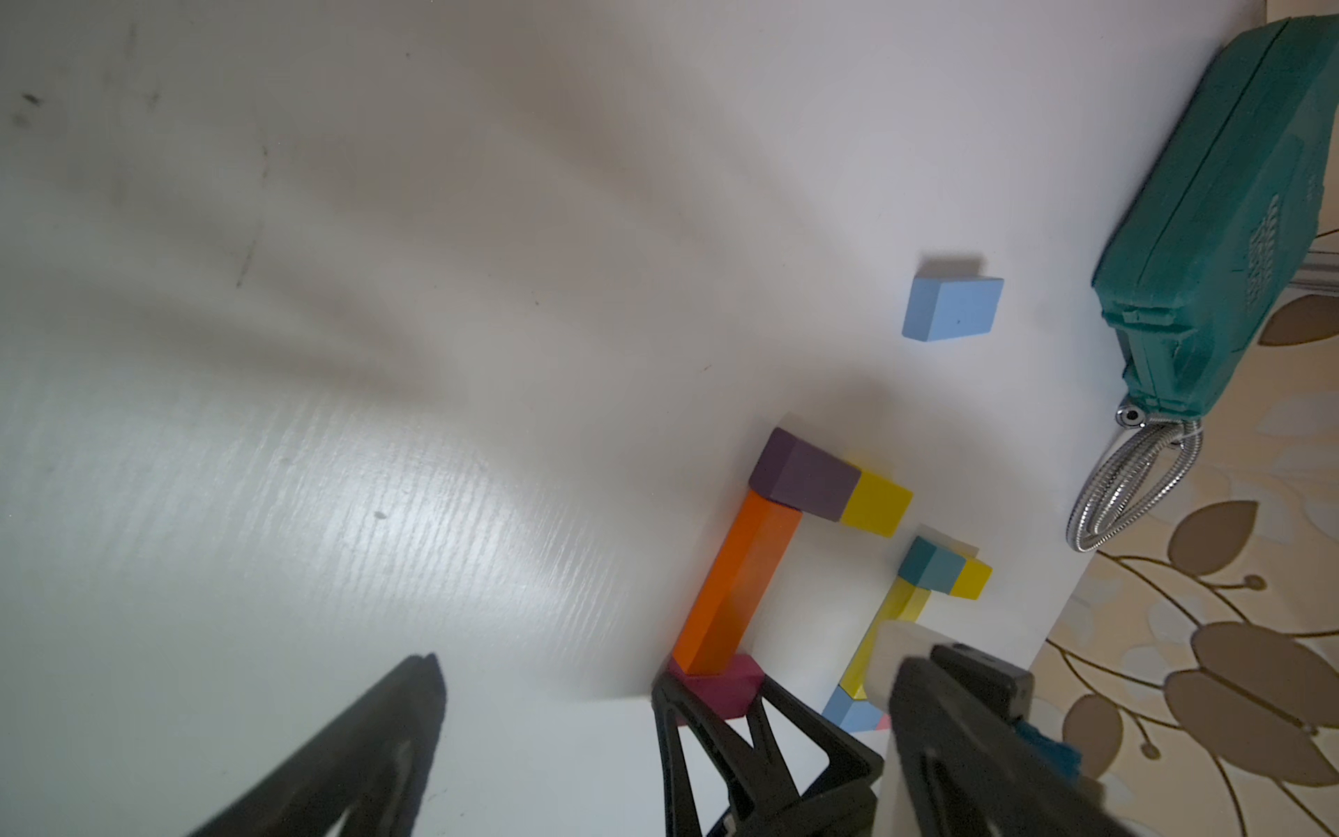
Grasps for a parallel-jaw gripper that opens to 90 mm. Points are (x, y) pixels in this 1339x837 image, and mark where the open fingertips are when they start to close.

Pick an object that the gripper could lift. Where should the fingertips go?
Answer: [[935, 354], [959, 255]]

